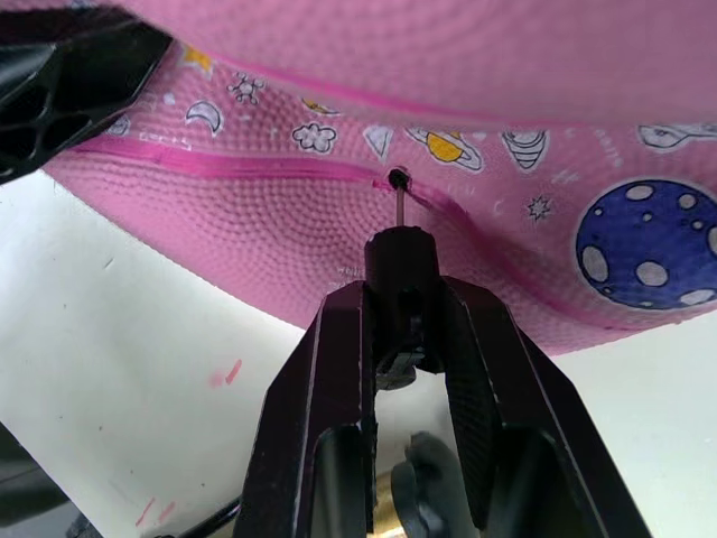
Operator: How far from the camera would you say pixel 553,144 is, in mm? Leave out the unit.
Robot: 87
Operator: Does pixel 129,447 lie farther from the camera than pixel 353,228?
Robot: Yep.
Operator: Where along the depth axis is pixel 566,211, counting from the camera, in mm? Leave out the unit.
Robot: 92
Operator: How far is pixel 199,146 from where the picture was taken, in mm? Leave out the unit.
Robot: 104
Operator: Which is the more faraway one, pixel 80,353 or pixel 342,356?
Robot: pixel 80,353
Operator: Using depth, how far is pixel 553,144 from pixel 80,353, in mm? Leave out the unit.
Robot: 271
